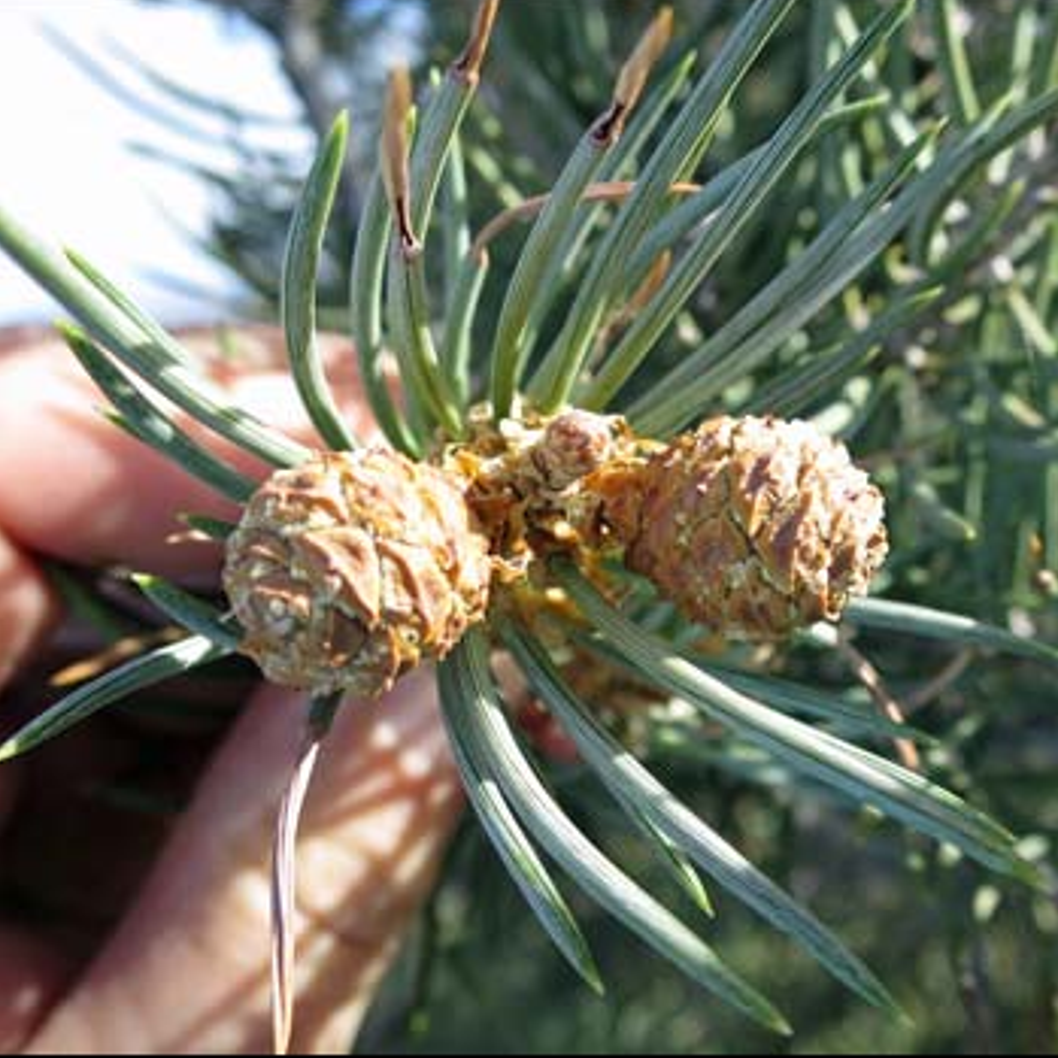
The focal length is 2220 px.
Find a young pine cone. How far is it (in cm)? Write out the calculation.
Pixel: (753, 525)
Edges: (610, 507), (883, 541)
Apparent span = sqrt((883 - 610)^2 + (541 - 507)^2) = 275 px
True span ≈ 1.7 cm
Depth = focal length * true span / apparent span = 2220 * 1.7 / 275 = 13.7 cm
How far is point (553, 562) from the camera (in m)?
0.148
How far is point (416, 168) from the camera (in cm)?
13.1
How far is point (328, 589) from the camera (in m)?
0.131
